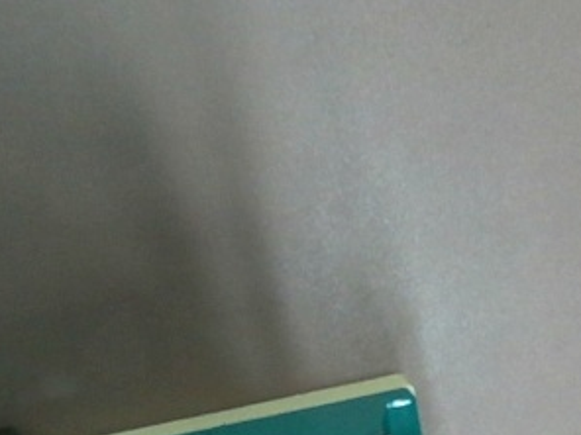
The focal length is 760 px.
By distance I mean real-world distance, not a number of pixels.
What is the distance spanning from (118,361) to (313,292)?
2.13 inches

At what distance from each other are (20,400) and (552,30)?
0.584 ft

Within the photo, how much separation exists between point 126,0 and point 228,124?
0.131ft

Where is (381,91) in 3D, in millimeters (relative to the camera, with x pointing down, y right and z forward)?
(-35, 26, 214)

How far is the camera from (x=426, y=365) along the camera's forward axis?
0.21m

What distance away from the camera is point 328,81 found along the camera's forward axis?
21.3cm

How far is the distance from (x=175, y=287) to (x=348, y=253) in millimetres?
47

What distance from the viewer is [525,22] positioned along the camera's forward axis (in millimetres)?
216

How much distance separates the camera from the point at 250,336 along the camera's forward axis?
0.692ft

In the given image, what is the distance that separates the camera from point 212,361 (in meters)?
0.21

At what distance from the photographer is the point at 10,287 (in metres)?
0.21

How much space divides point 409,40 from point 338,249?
0.06 metres

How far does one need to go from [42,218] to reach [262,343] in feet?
0.21

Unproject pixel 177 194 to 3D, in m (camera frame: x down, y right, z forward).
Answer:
(-0.006, -0.029, 0.211)

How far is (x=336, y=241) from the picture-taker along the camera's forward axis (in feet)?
0.70

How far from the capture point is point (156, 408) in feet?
0.69

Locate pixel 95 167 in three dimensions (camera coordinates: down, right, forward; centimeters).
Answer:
(-1.2, -4.9, 21.0)

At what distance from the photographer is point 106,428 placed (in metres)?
0.21
